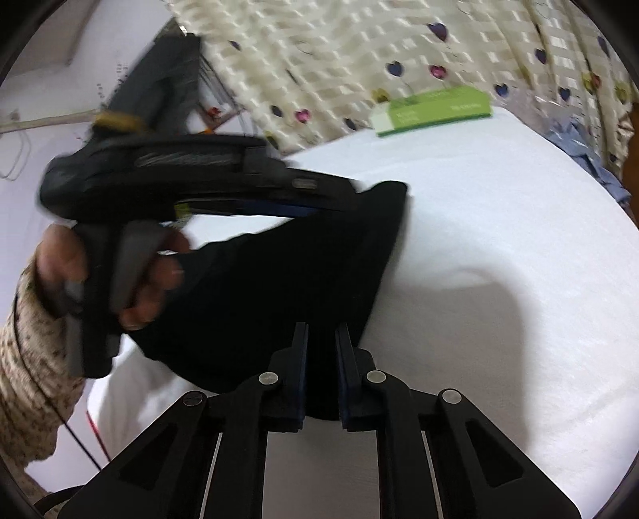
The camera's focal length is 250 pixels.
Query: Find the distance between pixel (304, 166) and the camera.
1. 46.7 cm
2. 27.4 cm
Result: 1
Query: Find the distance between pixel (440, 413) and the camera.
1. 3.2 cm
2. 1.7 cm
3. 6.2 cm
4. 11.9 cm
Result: 3
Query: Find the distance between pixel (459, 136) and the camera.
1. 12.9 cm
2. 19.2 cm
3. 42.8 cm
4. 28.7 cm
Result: 4
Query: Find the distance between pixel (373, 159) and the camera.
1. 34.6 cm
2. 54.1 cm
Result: 1
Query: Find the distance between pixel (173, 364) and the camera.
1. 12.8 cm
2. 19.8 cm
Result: 2
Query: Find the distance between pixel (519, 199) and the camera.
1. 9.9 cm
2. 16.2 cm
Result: 2
